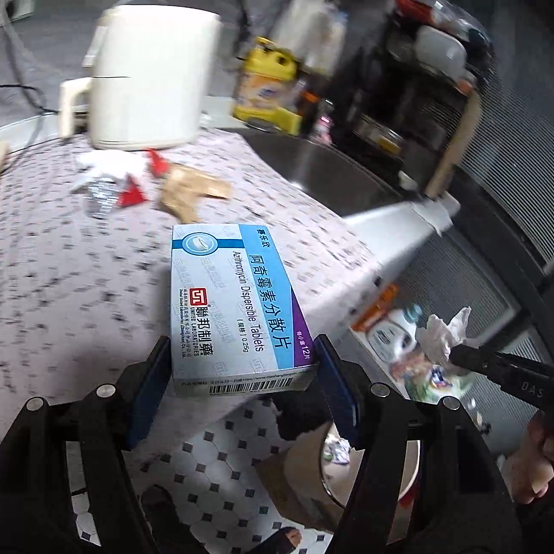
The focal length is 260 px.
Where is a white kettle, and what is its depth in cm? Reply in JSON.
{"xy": [153, 76], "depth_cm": 28.5}
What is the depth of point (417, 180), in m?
0.491
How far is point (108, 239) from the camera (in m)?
0.243
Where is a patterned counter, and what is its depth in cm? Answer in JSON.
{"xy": [29, 276], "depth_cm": 18.9}
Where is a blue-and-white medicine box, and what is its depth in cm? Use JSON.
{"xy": [234, 298], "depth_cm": 12.6}
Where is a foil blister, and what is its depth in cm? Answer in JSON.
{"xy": [99, 195], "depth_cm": 24.7}
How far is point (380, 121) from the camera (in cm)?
52.9
